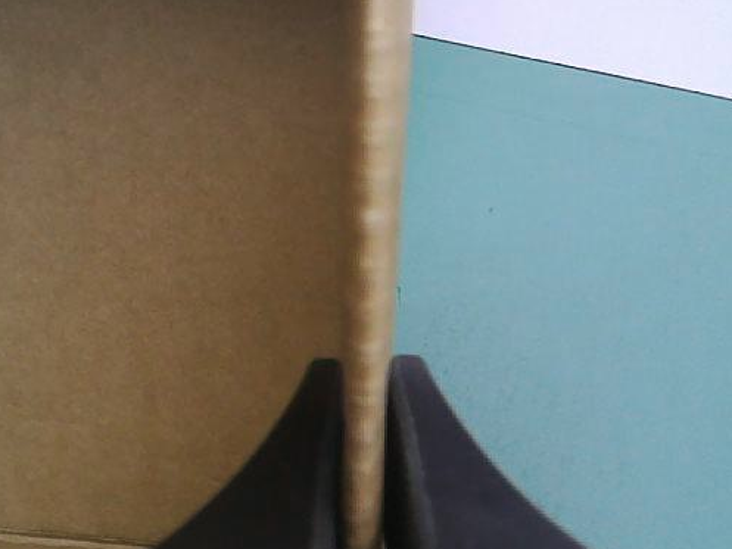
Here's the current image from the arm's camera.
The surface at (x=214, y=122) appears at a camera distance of 163 mm.
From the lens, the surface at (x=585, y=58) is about 573 mm away.
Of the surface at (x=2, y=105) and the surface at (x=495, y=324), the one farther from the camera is the surface at (x=495, y=324).
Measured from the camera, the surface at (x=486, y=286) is 484 mm away.
